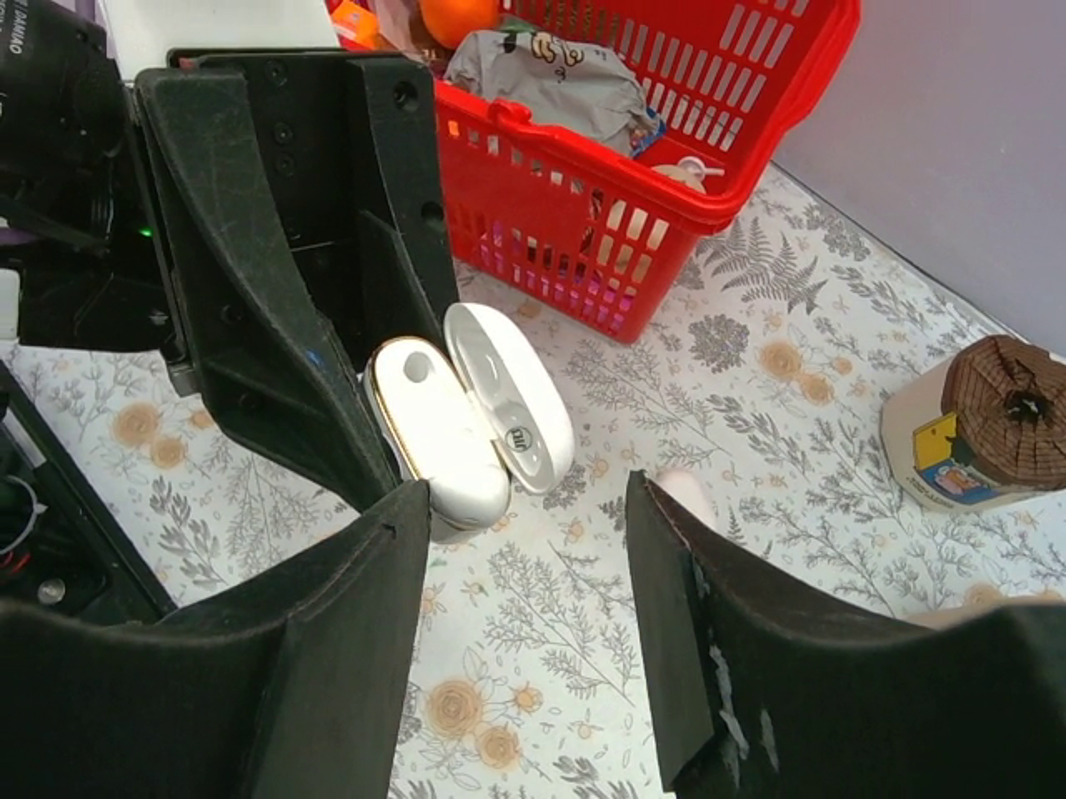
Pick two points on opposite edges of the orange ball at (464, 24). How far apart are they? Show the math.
Physical span ≈ 7.2 cm
Edges: (425, 24), (498, 24)
Span in pixels = 498 - 425 = 73 px
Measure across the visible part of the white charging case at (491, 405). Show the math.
Physical span ≈ 4.2 cm
Edges: (396, 452), (550, 377)
Span in pixels = sqrt((550 - 396)^2 + (452 - 377)^2) = 171 px
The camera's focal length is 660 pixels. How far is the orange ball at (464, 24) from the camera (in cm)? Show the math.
Depth = focal length * physical span / span in pixels = 660 * 7.2 / 73 = 65.1 cm
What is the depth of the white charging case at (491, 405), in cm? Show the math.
Depth = focal length * physical span / span in pixels = 660 * 4.2 / 171 = 16.2 cm
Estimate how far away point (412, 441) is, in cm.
16.0
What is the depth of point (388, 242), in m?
0.184
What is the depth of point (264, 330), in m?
0.177
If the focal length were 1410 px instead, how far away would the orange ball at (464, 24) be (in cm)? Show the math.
Depth = focal length * physical span / span in pixels = 1410 * 7.2 / 73 = 139.1 cm
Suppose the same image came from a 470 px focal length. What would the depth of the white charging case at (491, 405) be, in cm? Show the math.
Depth = focal length * physical span / span in pixels = 470 * 4.2 / 171 = 11.5 cm
